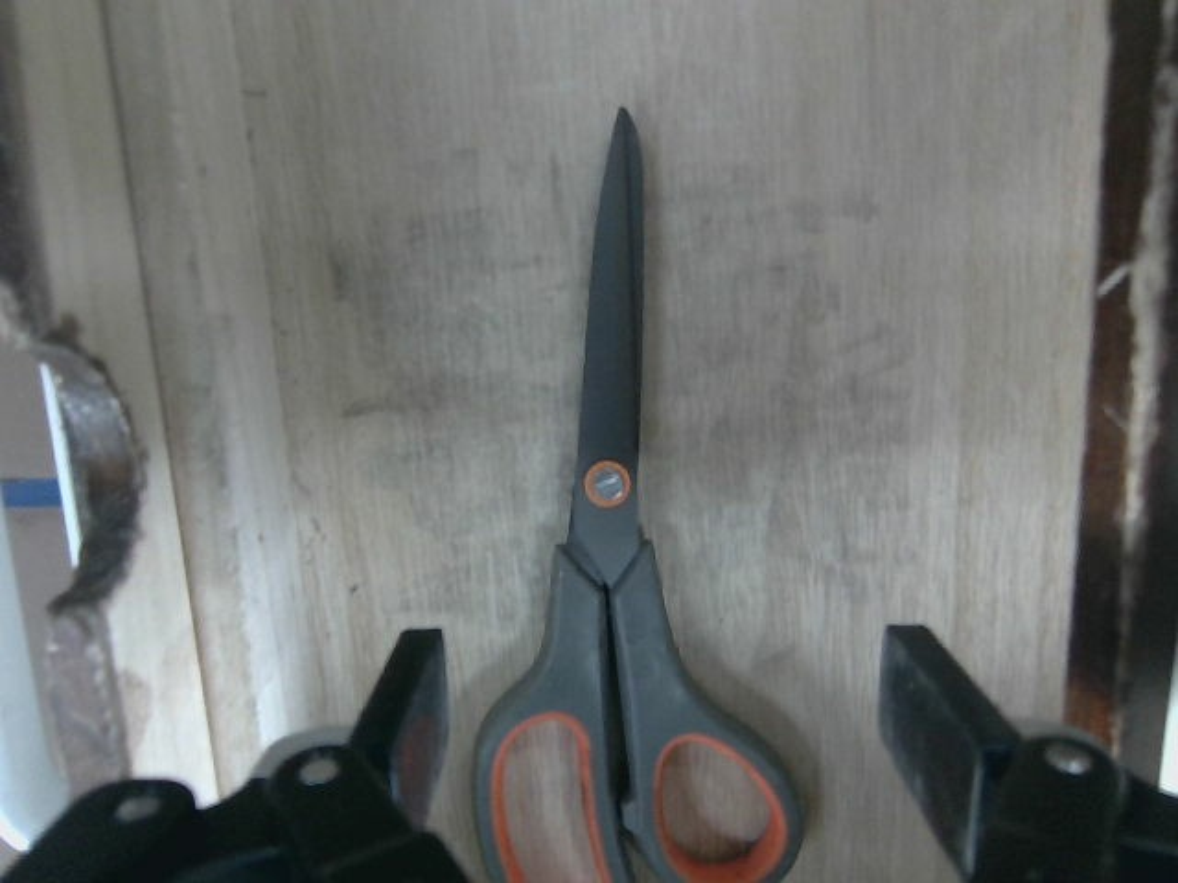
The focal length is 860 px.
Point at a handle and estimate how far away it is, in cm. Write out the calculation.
Pixel: (562, 690)
Endpoints: (482, 724), (611, 714)
Size in pixels = sqrt((611 - 482)^2 + (724 - 714)^2) = 129 px
Physical size: about 3.0 cm
Depth = focal length * physical size / size in pixels = 860 * 3.0 / 129 = 20.0 cm
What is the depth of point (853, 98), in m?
0.190
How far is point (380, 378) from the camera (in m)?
0.194
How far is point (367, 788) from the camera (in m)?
0.099
